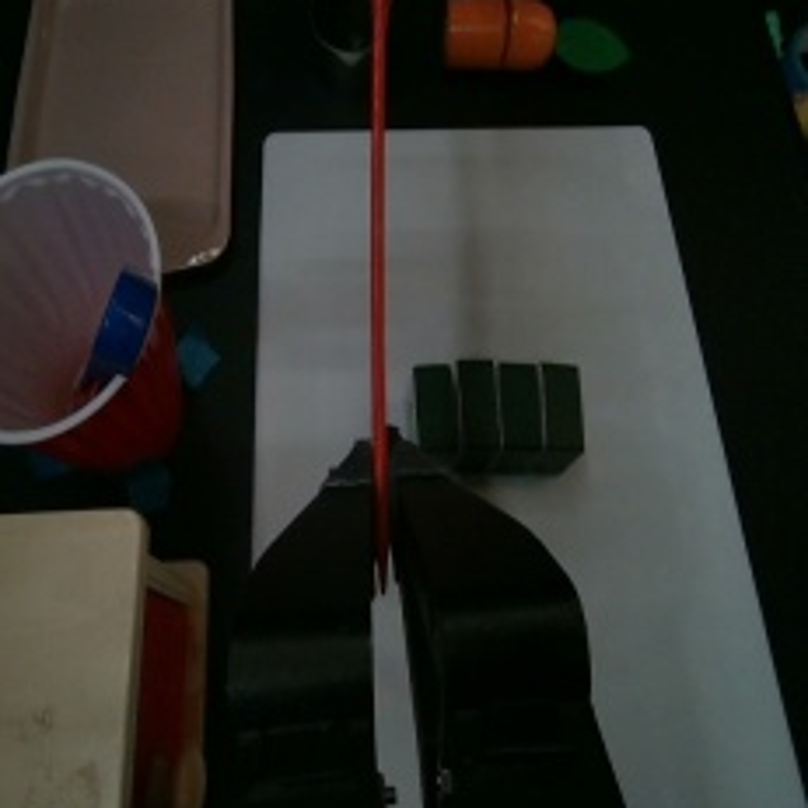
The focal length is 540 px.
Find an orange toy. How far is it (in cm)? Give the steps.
Position in the image: (501, 26)
Edges: (445, 31), (557, 31)
Size in the image = 557 - 445 = 112 px
True size: about 7.6 cm
Depth = focal length * true size / size in the image = 540 * 7.6 / 112 = 36.6 cm
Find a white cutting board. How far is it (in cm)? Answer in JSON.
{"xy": [613, 278], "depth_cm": 33.0}
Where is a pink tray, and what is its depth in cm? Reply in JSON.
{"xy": [120, 54], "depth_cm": 38.7}
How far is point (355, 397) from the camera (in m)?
0.307
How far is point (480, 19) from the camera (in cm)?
35.7
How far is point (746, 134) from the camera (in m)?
0.368
